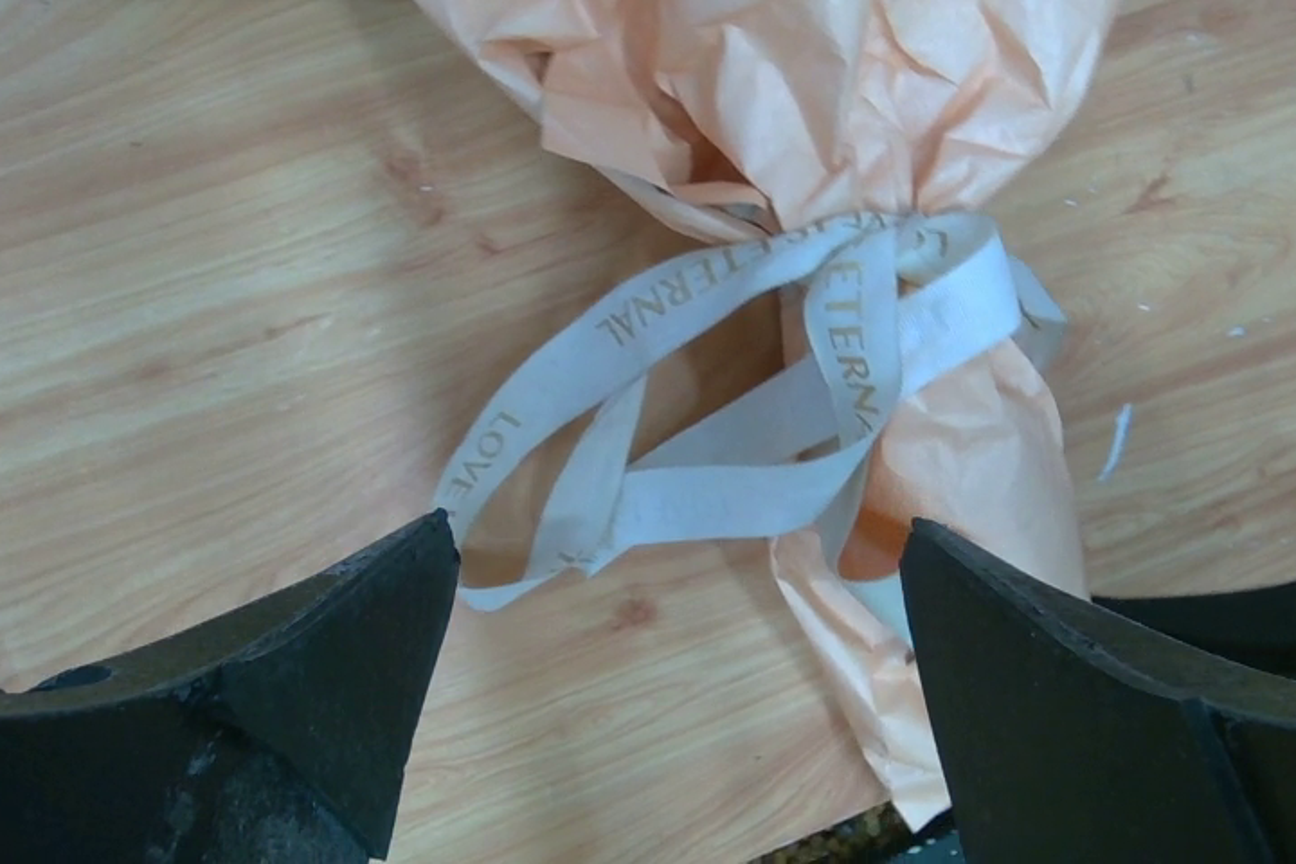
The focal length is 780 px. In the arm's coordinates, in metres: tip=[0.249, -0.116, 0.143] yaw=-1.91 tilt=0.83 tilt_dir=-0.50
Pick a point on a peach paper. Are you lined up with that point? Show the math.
Peach paper: pixel (769, 116)
Where the gripper would land if it went straight down: (618, 466)
Error right in the picture ~ 0.034 m
Error up in the picture ~ 0.100 m
Picture right, in the arm's axes = (cos(yaw), sin(yaw)) = (cos(-1.91), sin(-1.91)) = (-0.333, -0.943)
Picture up, in the arm's axes = (-sin(yaw), cos(yaw)) = (0.943, -0.333)
Move = error right * picture right + error up * picture up = 0.034 * (-0.333, -0.943) + 0.100 * (0.943, -0.333) = (0.083, -0.065) m
New position = tip + move = (0.249, -0.116) + (0.083, -0.065) = (0.332, -0.181) m
Distance to move = sqrt(0.083**2 + (-0.065)**2) = 0.105 m
Lined up (within 0.02 m)? 0.105 >= 0.02, so no
